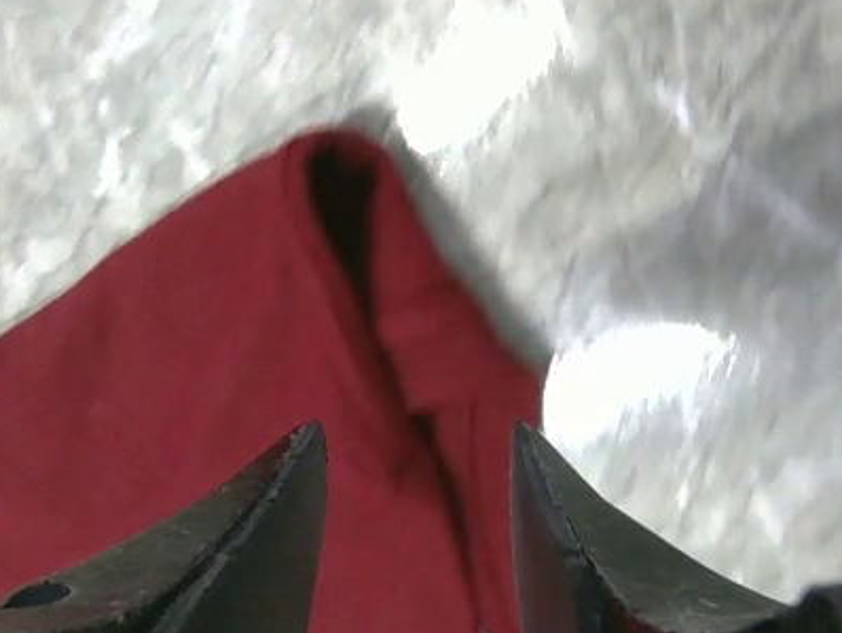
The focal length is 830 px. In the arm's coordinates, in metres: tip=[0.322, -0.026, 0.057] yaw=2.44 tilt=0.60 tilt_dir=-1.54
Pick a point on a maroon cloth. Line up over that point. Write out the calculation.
Maroon cloth: at (288, 299)
Spot straight below the gripper: (504, 348)
Offset right in the picture ≈ -0.053 m
Offset up in the picture ≈ 0.005 m
Picture right, in the arm's axes = (cos(yaw), sin(yaw)) = (cos(2.44), sin(2.44)) = (-0.764, 0.645)
Picture up, in the arm's axes = (-sin(yaw), cos(yaw)) = (-0.645, -0.764)
Move = offset right · picture right + offset up · picture up = -0.053 · (-0.764, 0.645) + 0.005 · (-0.645, -0.764) = (0.037, -0.038) m
Goal = tip + move = (0.322, -0.026) + (0.037, -0.038) = (0.359, -0.064) m
Length of the move = √(0.037² + (-0.038)²) = 0.053 m
Lined up before moving (within 0.02 m)? 0.053 ≥ 0.02, so no
